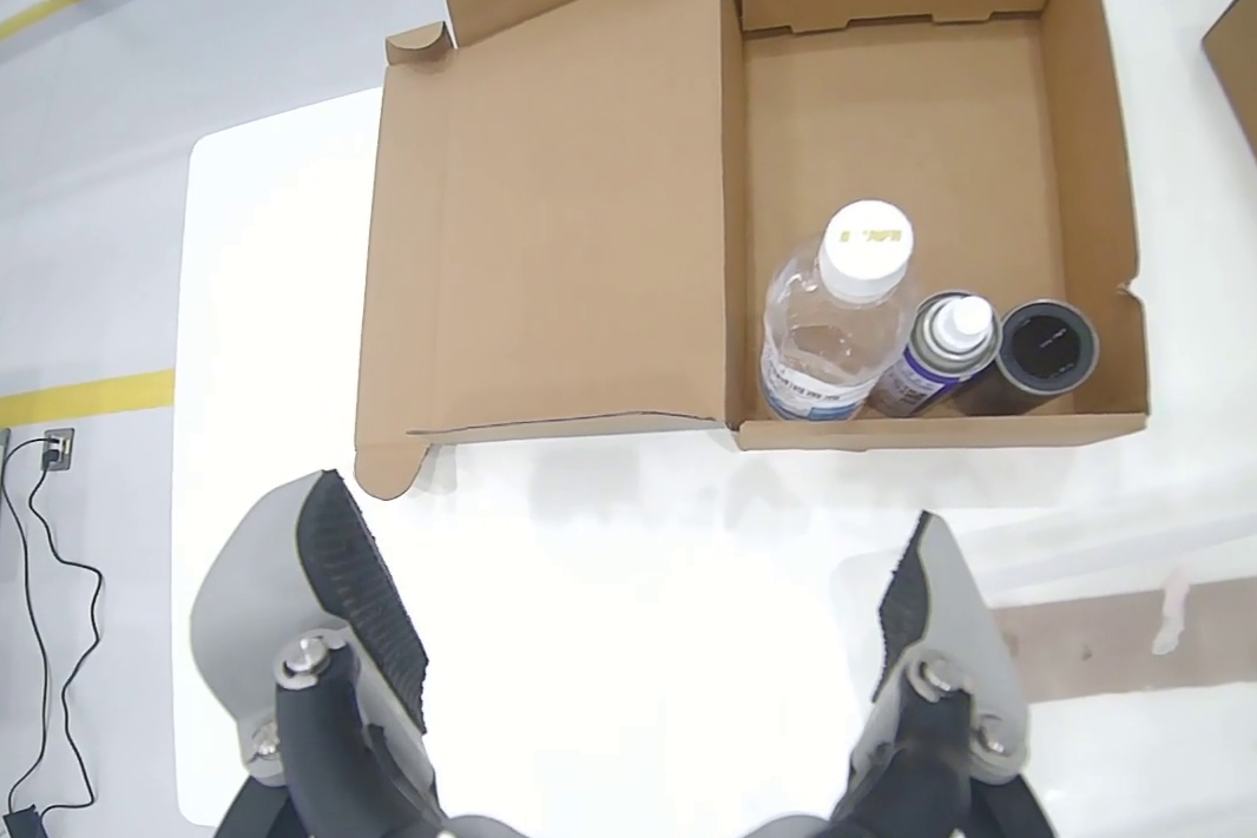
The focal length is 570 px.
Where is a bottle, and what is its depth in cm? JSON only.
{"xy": [836, 316], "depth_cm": 21.8}
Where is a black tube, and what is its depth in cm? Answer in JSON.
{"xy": [1047, 351], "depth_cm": 29.5}
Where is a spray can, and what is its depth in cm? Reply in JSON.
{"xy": [943, 351], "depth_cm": 26.3}
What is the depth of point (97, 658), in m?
1.336
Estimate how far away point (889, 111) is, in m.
0.371
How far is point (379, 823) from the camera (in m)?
0.065
